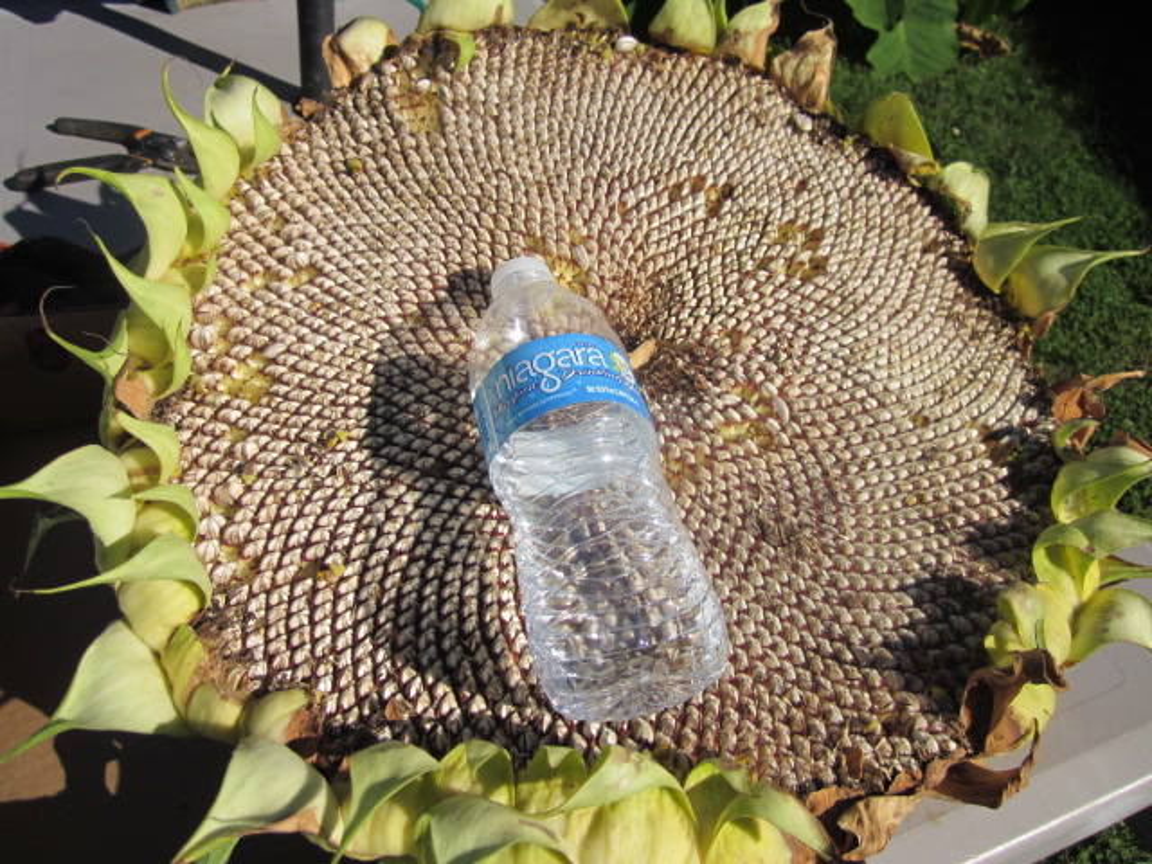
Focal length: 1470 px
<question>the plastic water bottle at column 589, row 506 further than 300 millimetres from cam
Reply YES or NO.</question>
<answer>YES</answer>
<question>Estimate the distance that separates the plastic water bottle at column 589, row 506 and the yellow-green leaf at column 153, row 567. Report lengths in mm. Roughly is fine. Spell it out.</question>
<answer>two hundred one millimetres</answer>
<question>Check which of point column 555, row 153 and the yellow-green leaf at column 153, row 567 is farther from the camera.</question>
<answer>point column 555, row 153</answer>
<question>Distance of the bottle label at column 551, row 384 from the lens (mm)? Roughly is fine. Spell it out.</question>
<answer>five hundred eighty-two millimetres</answer>
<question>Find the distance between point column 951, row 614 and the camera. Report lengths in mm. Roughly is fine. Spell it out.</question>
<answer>six hundred ten millimetres</answer>
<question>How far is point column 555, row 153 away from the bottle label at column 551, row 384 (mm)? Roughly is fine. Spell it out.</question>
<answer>one hundred seventy-two millimetres</answer>
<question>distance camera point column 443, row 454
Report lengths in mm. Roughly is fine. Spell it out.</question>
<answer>six hundred eighteen millimetres</answer>
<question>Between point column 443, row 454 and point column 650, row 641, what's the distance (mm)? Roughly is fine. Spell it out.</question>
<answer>one hundred seventeen millimetres</answer>
